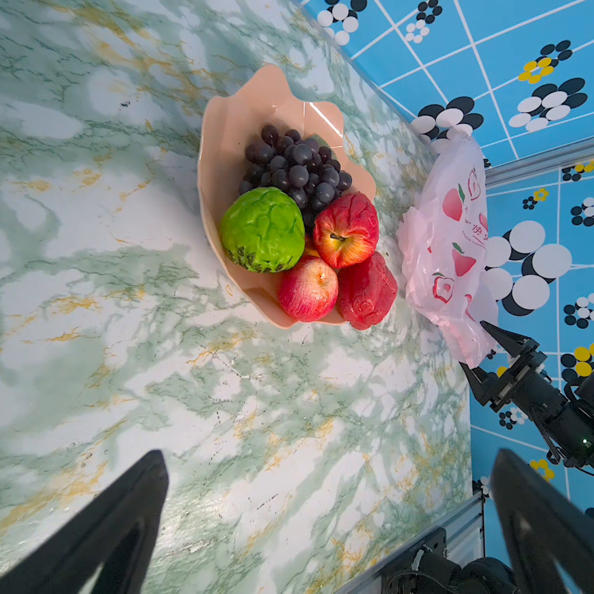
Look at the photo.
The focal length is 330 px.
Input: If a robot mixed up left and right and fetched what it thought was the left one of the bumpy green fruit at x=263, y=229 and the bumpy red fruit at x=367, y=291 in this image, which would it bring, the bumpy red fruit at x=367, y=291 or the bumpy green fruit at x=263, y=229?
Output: the bumpy red fruit
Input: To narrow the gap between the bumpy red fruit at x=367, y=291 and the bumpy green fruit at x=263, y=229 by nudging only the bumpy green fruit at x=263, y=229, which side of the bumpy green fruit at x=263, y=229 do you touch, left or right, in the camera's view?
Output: left
